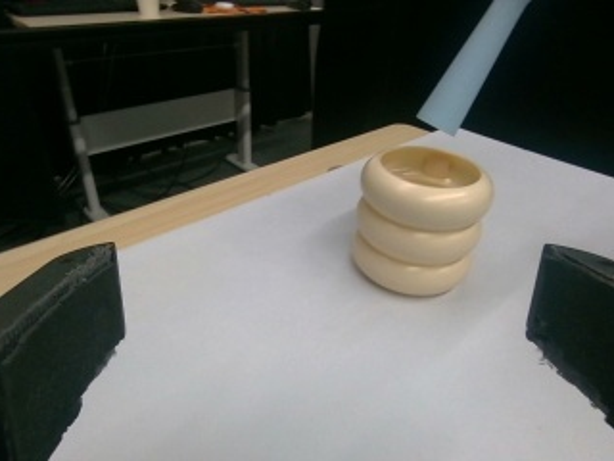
How far from the camera would you say pixel 219,127 is?
~228cm.
How far from the camera would you say pixel 407,70 is?
~131cm.
How far from the camera would you say pixel 164,252 is?
~38cm.
How far from the camera would you say pixel 265,120 is?
~242cm.
How far from the camera would you say pixel 118,152 is?
~195cm.
How far from the camera would you say pixel 494,227 is?
~46cm.
Where along the depth axis is pixel 342,258, counting from the camera?
~39cm.
